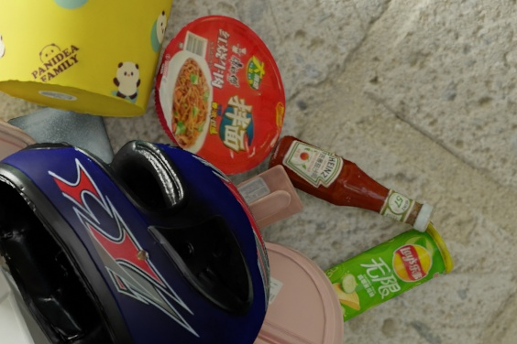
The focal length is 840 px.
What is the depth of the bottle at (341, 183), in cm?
103.5
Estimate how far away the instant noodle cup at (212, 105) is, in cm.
102.7
